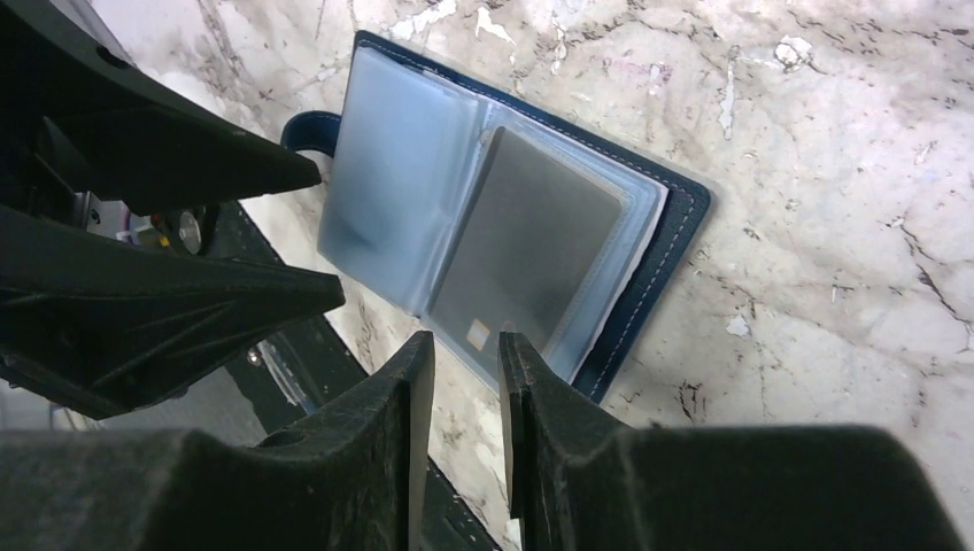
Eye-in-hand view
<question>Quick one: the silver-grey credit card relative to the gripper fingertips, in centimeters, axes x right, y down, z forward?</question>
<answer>(2.4, -4.0, 1.9)</answer>
